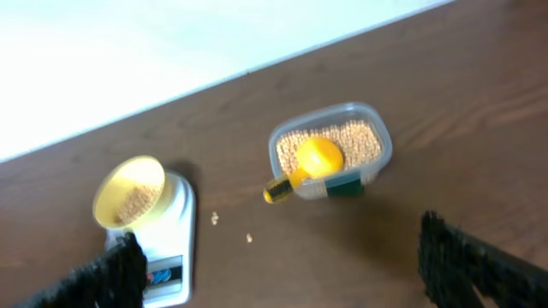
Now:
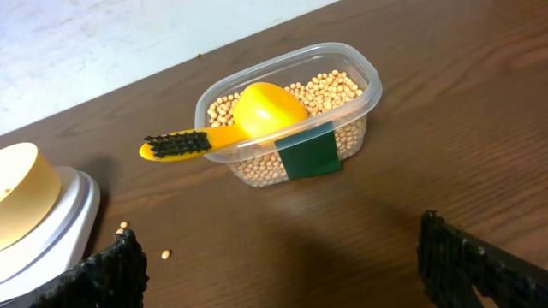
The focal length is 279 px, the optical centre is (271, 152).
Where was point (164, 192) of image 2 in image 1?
[240, 196]
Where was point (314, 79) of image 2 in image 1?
[347, 127]
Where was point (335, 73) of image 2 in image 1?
[362, 126]
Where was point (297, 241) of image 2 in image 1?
[333, 237]
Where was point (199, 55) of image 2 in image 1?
[247, 73]
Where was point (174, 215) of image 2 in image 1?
[250, 213]
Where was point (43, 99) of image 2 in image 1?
[124, 104]
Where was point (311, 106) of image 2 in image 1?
[344, 148]
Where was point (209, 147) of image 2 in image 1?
[292, 190]
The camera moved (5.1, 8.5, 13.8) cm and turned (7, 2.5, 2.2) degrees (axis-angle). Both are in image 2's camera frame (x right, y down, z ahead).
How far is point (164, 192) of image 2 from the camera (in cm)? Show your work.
In image 1: (240, 196)
Lens distortion: small
Without the rotation = (240, 196) rotated by (-7, -2.5, -2.2) degrees = (229, 234)
Disparity in x = 229 - 164 = 65 px
Pixels from centre = 229 - 271 = -42 px
Depth = (focal length × move right - pixels from centre × move ahead) / disparity = (279 × 5.1 - (-42) × 13.8) / 65 = (1422.9 - (-579.6)) / 65 = 2002.5 / 65 = 30.8 cm
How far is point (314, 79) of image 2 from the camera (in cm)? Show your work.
In image 1: (347, 127)
Lens distortion: small
Without the rotation = (347, 127) rotated by (-7, -2.5, -2.2) degrees = (333, 159)
Disparity in y = 159 - 79 = 80 px
Pixels from centre = 159 - 152 = 7 px
Depth = (focal length × move down - pixels from centre × move ahead) / disparity = (279 × 8.5 - 7 × 13.8) / 80 = (2371.5 - 96.6) / 80 = 2274.9 / 80 = 28.4 cm
